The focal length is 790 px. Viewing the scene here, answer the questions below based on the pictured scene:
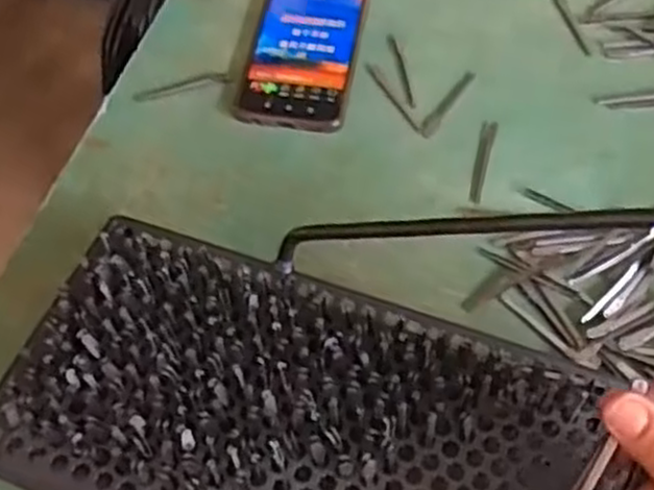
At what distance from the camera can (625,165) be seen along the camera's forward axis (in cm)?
52.3

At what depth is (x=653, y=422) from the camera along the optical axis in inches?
11.18

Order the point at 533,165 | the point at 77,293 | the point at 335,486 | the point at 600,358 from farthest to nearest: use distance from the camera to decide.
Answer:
the point at 533,165 > the point at 600,358 > the point at 77,293 > the point at 335,486

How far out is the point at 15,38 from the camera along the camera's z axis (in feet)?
4.558

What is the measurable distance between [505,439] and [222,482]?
131 mm

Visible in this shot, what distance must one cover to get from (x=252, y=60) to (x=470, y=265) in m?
0.219

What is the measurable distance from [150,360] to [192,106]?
230 mm

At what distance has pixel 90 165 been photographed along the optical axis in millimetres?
529

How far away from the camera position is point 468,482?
0.357m

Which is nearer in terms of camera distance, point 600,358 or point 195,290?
point 195,290

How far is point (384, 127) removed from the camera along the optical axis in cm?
54.4

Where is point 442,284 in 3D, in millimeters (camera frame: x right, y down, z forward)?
(70, 24, 481)

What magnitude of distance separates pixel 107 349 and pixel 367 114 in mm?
255

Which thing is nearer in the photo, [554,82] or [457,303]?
[457,303]

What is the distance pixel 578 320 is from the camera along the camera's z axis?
46.1 cm

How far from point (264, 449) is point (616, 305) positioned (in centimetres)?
23.3

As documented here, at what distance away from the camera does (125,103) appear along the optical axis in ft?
1.815

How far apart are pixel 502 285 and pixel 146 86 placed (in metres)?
0.285

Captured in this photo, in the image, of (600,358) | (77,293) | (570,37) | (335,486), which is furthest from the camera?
(570,37)

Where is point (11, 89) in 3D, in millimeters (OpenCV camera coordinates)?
(-541, -268, 1368)

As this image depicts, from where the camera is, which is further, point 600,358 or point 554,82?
point 554,82

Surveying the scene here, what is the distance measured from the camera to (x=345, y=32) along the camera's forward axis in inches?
22.81

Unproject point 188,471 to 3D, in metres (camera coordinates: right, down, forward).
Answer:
(-0.062, 0.102, 0.358)
